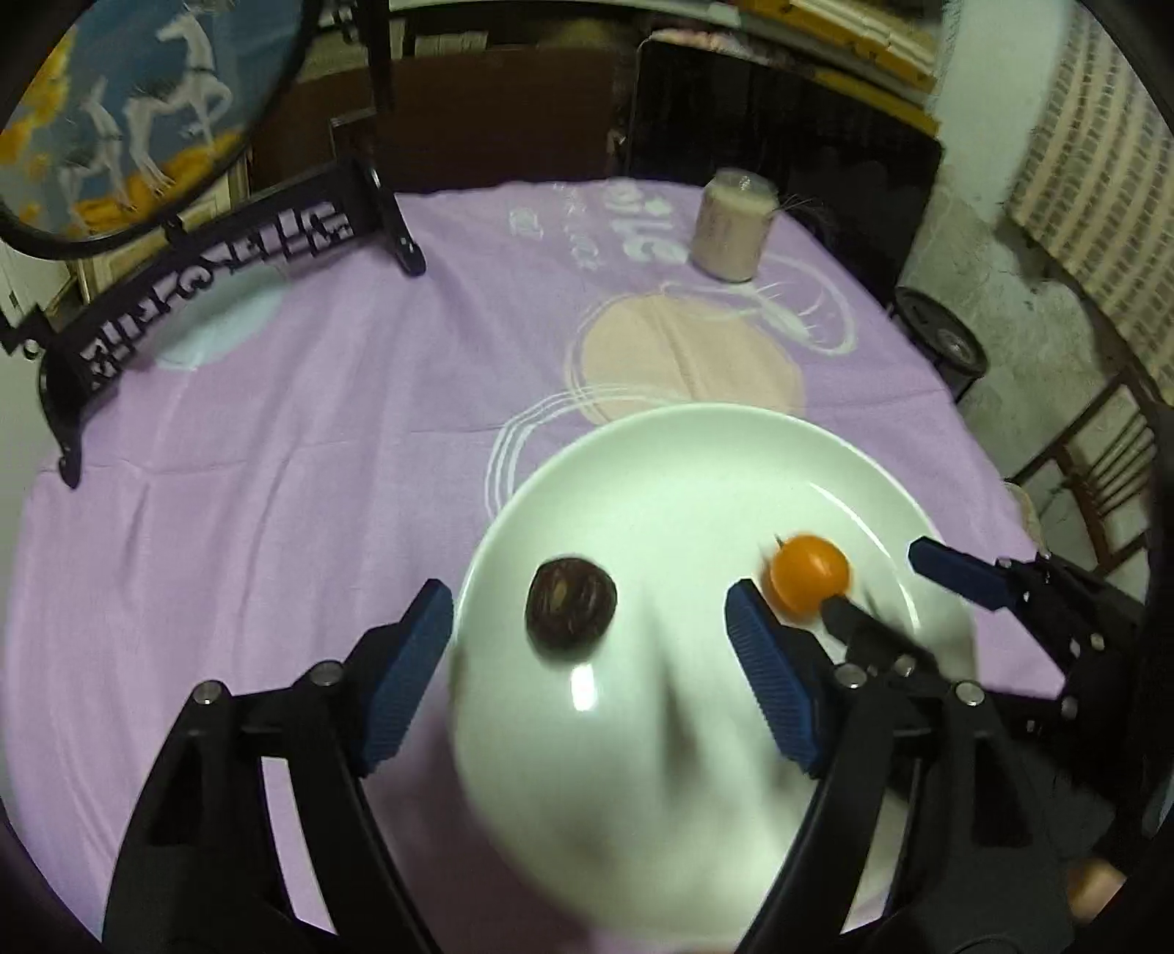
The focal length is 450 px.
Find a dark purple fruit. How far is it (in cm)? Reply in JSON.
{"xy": [571, 604], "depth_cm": 17.1}
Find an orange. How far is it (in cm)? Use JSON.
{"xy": [807, 582], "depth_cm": 17.6}
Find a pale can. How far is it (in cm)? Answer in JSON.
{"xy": [734, 233], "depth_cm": 32.1}
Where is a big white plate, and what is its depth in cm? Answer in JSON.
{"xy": [660, 456], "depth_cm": 21.9}
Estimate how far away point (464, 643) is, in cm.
15.1
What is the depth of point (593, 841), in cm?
13.0
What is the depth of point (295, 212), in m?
0.27
